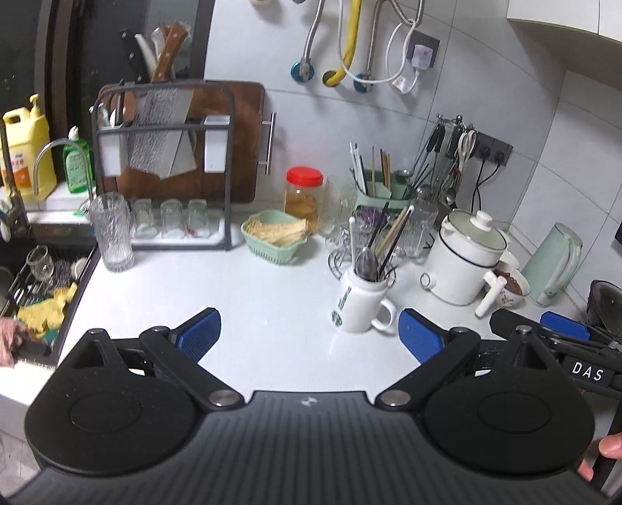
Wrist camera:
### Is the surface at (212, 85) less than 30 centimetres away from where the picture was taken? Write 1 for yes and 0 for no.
0

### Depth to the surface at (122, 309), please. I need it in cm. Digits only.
46.5

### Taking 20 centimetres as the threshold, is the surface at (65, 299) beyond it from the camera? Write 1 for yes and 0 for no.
1

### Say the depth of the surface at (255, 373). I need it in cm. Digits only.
42.8

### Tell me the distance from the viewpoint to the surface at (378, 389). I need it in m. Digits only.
0.436

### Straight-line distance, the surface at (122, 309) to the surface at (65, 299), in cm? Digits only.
15.4

